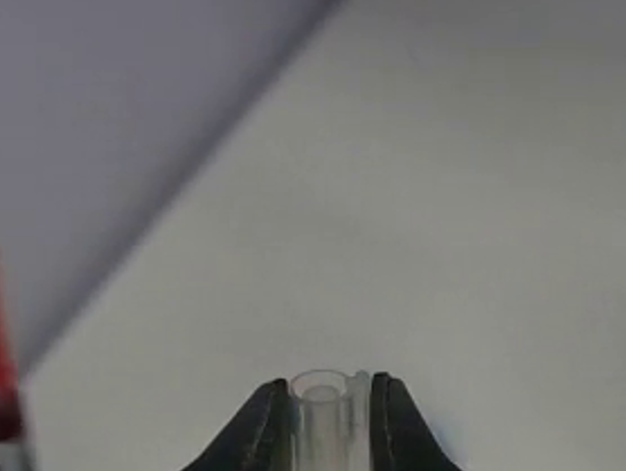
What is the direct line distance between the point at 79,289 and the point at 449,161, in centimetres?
32.3 cm

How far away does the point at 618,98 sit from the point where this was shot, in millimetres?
578 mm

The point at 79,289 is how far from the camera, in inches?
29.1 in

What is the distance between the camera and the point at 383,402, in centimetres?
13.0 cm

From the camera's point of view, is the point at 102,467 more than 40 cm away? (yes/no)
yes

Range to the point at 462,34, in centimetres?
69.7 cm

